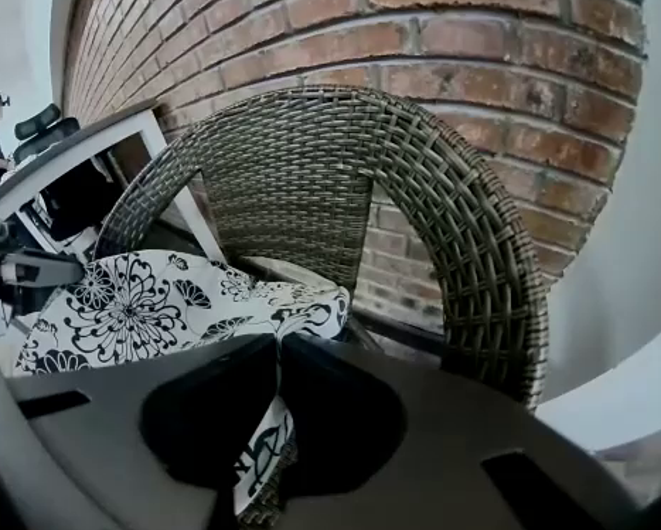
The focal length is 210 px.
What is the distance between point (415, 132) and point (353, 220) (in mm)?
123

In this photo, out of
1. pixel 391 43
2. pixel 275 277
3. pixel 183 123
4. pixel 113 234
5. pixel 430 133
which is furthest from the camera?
pixel 275 277

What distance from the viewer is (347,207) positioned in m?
0.25

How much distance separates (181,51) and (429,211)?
0.59m

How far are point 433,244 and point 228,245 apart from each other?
13.15 inches

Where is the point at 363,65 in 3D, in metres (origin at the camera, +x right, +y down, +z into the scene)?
(0.060, -0.266, 0.225)

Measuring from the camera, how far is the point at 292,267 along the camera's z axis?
684 millimetres

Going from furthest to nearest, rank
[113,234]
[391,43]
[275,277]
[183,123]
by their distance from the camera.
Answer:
[275,277] > [183,123] > [113,234] > [391,43]

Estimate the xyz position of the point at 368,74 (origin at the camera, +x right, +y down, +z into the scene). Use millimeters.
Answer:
(66, -256, 232)

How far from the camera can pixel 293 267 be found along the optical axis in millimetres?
678

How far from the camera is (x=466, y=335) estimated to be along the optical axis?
0.14 m

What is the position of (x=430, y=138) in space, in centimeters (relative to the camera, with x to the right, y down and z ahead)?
(8.4, -9.6, 15.1)

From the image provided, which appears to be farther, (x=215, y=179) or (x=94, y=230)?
(x=94, y=230)

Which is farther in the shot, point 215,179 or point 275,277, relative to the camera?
point 275,277

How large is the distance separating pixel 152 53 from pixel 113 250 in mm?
550

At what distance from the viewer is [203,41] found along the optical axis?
0.787 ft

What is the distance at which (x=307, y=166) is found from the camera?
252 mm

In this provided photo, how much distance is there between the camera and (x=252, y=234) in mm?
349

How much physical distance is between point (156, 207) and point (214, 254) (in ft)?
1.91

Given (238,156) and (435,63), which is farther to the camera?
(238,156)

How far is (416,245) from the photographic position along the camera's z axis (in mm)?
420

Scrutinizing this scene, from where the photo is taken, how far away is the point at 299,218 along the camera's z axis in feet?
0.99

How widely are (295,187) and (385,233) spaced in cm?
22.6
